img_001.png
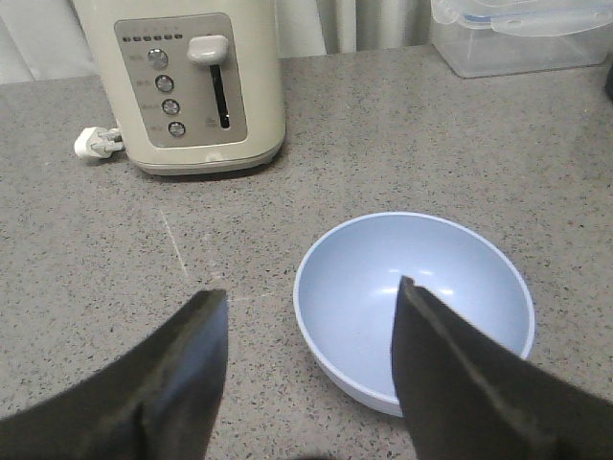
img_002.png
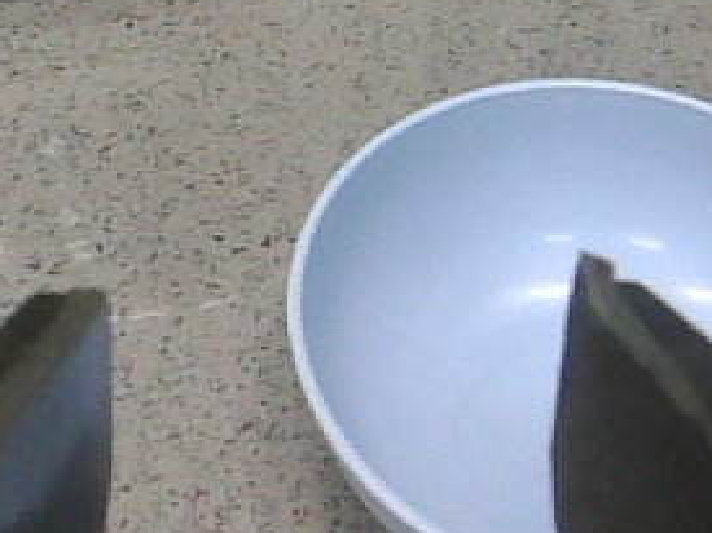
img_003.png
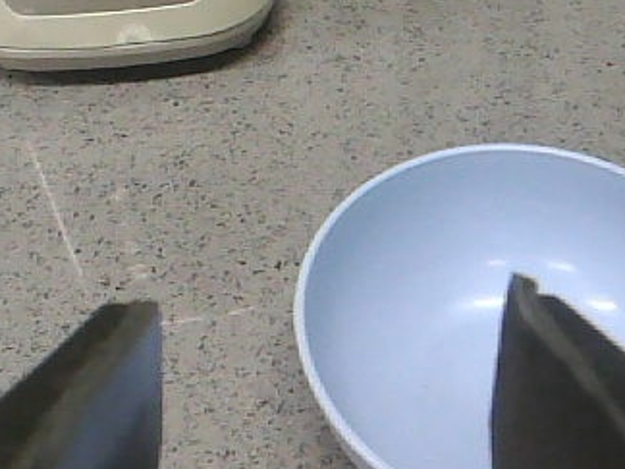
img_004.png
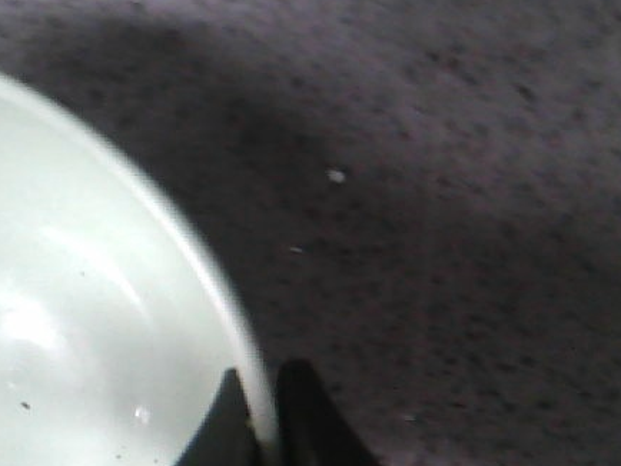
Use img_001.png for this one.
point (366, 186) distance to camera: 42.8 centimeters
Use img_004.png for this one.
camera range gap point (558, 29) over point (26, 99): 5.2 centimeters
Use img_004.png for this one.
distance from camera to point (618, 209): 16.9 centimeters
